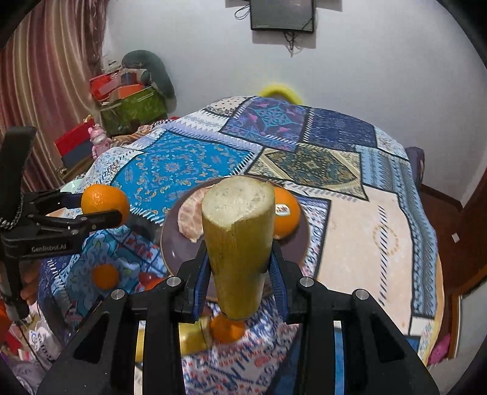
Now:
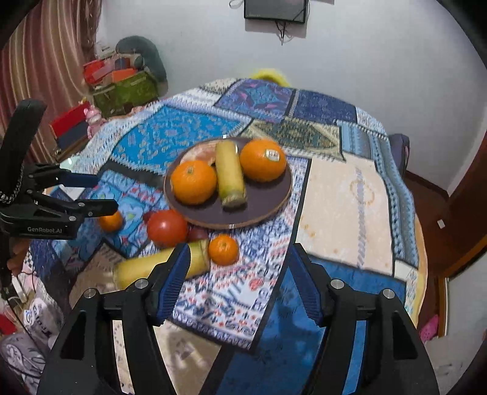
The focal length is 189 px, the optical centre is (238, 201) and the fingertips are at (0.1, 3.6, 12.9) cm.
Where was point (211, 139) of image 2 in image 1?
[216, 177]
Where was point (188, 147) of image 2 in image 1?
[190, 188]
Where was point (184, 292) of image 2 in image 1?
[185, 366]
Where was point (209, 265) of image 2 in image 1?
[211, 342]
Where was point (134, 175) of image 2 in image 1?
[131, 221]
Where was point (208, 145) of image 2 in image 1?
[211, 189]
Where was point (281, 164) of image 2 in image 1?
[292, 218]
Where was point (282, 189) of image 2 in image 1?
[297, 247]
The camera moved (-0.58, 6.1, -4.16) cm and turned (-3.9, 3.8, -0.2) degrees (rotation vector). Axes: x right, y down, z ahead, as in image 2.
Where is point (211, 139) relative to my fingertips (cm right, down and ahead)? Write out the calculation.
In image 1: (216, 177)
Lens distortion: too large to triangulate
Estimated depth ≈ 33.6 cm
Right of the camera ≈ -4.9 cm
Down from the camera ≈ -11.6 cm
Offset = (right, down, depth) − fingertips = (-4.9, -11.6, 33.6) − (0.1, 3.6, 12.9) = (-5.0, -15.2, 20.7) cm
Between the fingers? no
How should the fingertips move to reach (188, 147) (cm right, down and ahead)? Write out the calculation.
In image 1: (190, 188)
Lens distortion: too large to triangulate
Estimated depth ≈ 32.5 cm
Right of the camera ≈ -8.9 cm
Down from the camera ≈ -9.9 cm
Offset = (right, down, depth) − fingertips = (-8.9, -9.9, 32.5) − (0.1, 3.6, 12.9) = (-9.0, -13.5, 19.6) cm
Between the fingers? no
